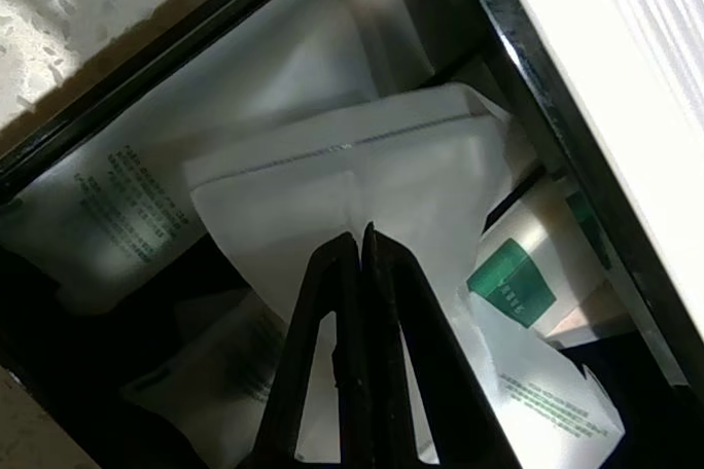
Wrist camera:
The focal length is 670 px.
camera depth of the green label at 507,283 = 17 cm.
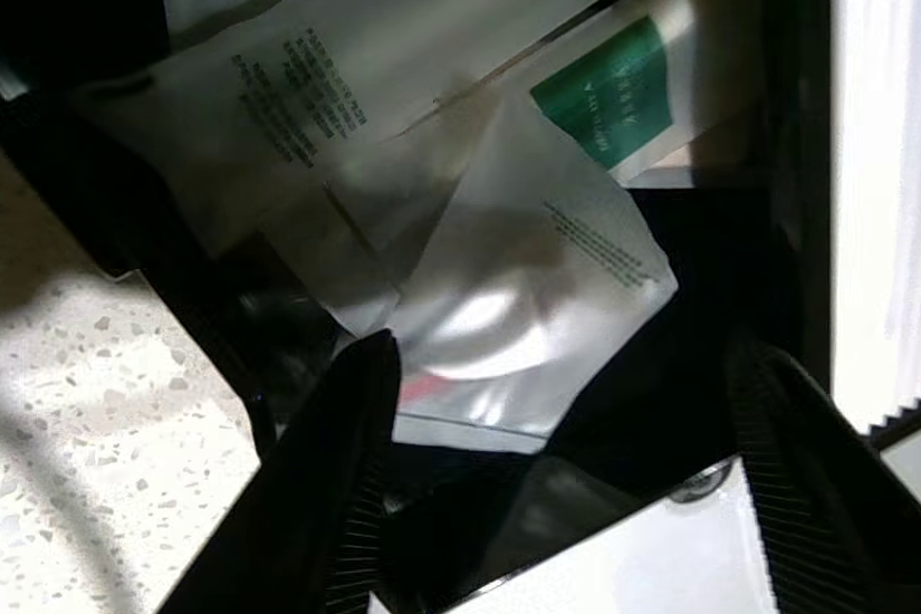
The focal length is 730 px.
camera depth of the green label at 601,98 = 15 cm.
